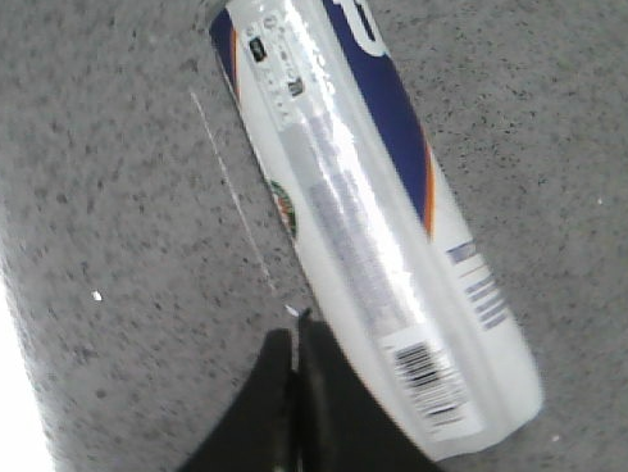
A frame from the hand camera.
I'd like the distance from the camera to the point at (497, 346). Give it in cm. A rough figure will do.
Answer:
26
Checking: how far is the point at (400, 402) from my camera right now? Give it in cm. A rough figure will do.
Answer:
26
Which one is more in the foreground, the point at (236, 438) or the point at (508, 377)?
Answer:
point at (236, 438)
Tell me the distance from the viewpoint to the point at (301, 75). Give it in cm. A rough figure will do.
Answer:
25
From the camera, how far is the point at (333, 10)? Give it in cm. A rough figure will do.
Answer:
26
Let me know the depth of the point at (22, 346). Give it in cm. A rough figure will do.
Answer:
26
